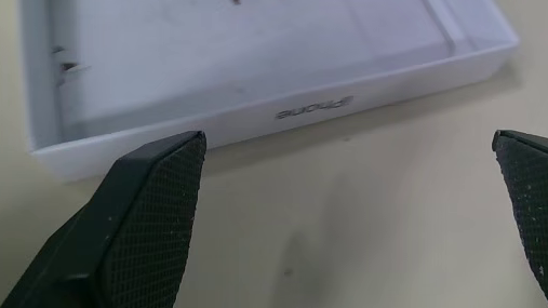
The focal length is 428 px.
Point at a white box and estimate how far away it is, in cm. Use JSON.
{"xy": [266, 30], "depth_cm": 20.2}
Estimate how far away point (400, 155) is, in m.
0.18
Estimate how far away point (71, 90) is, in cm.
16.6
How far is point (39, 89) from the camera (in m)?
0.15
